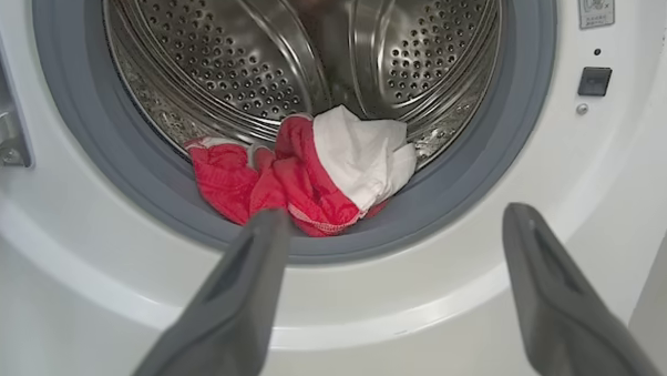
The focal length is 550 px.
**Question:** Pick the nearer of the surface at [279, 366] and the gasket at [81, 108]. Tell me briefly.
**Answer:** The gasket at [81, 108], I think.

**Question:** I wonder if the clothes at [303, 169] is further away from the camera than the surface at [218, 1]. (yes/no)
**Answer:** no

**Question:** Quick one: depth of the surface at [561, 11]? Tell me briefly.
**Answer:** The camera is 33.3cm from the surface at [561, 11].

